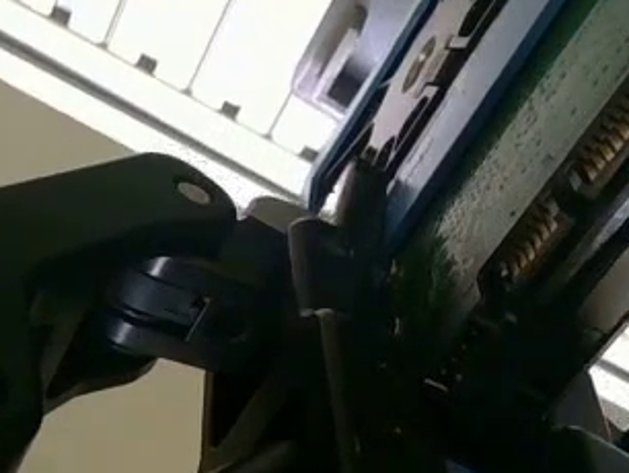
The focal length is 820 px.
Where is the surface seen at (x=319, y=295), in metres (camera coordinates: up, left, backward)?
(-0.008, -0.001, -0.110)

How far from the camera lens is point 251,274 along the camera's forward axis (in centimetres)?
11.5

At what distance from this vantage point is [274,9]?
13.76 inches

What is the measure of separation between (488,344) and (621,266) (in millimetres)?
20

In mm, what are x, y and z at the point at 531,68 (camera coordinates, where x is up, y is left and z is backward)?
(25, -32, -120)

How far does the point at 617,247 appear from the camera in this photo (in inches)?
3.92

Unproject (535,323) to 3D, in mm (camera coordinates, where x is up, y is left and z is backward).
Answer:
(-11, -29, -105)

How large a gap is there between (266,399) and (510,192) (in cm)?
4.3

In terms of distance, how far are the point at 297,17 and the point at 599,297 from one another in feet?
0.885

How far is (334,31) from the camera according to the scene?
1.143ft

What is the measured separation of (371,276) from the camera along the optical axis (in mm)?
126

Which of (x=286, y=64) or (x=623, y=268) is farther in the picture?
(x=286, y=64)

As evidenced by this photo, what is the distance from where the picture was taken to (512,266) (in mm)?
107

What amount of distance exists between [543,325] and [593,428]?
0.067ft

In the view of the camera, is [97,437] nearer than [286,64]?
No

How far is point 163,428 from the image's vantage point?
1.468 meters

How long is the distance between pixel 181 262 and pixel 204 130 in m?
0.279

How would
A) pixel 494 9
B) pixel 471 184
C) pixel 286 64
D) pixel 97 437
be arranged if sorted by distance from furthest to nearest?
pixel 97 437 → pixel 286 64 → pixel 494 9 → pixel 471 184

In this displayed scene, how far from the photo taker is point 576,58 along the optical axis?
0.109 m

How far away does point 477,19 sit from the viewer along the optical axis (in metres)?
0.153

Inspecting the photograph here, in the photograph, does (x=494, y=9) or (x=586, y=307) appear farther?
(x=494, y=9)

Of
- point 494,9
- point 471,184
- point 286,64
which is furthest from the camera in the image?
point 286,64
